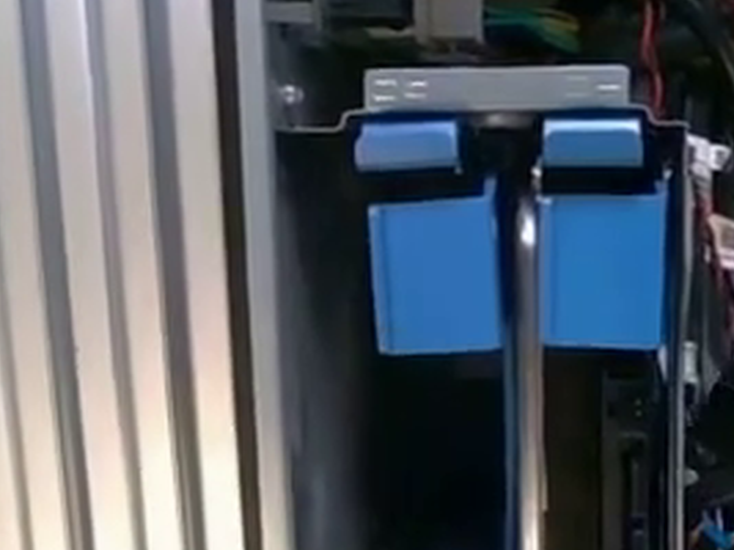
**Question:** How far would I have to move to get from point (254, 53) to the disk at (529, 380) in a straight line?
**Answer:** ~7.3 centimetres

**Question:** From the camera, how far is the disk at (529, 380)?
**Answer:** ~19.2 centimetres

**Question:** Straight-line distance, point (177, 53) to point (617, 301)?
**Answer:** ~20.8 centimetres

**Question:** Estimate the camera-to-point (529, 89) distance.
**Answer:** ~18.1 centimetres

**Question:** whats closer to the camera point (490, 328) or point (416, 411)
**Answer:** point (490, 328)

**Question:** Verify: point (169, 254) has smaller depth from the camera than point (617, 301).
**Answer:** nope

